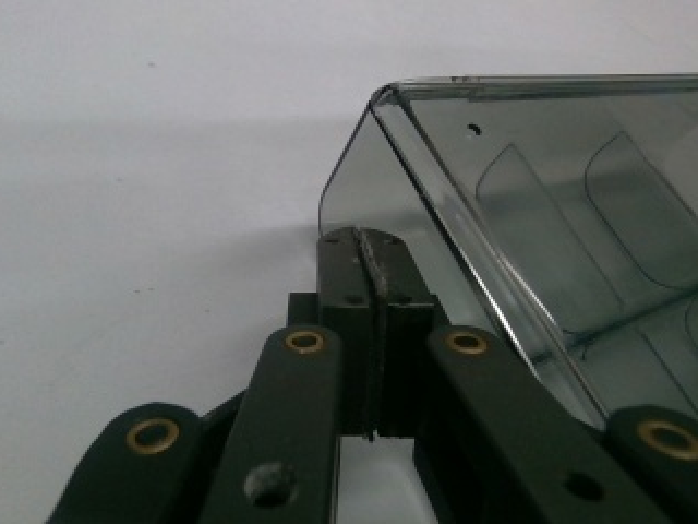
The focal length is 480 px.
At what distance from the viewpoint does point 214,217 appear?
0.130m

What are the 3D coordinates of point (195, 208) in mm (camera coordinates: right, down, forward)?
(-43, -15, 129)

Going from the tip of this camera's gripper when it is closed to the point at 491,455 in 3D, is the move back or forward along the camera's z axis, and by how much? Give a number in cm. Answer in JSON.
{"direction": "back", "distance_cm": 5.7}

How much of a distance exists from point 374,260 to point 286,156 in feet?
0.237

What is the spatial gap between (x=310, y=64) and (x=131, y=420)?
6.08 inches

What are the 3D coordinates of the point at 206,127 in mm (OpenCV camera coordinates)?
(-45, -42, 144)

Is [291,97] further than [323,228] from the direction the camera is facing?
Yes

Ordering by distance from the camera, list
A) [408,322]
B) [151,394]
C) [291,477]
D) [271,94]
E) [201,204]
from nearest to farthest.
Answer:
[291,477] → [408,322] → [151,394] → [201,204] → [271,94]

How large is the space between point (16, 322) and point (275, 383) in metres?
0.071

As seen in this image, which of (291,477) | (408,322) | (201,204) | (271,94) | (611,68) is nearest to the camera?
(291,477)

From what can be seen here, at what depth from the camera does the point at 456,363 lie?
0.226 ft

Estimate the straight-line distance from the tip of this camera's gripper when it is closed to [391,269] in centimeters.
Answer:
2.4

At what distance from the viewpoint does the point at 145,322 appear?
108 millimetres

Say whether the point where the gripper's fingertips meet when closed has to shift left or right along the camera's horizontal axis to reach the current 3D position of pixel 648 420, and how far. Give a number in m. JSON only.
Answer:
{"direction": "right", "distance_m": 0.037}

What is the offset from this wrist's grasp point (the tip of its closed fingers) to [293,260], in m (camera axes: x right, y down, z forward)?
(-0.016, -0.002, 0.021)

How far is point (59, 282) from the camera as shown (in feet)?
0.343

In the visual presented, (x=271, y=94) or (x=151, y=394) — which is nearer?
(x=151, y=394)

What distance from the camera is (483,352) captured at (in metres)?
0.072

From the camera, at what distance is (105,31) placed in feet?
0.484

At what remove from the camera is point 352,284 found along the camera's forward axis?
0.283 ft

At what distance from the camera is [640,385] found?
6.09 inches

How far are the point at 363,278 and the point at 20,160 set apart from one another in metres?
0.096

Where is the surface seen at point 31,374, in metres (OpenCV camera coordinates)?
(-0.067, 0.024, 0.093)

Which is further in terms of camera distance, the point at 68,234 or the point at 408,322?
the point at 68,234

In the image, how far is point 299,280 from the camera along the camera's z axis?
13.0 centimetres

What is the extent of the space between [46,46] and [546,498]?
0.167m

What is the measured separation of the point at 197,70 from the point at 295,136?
40 mm
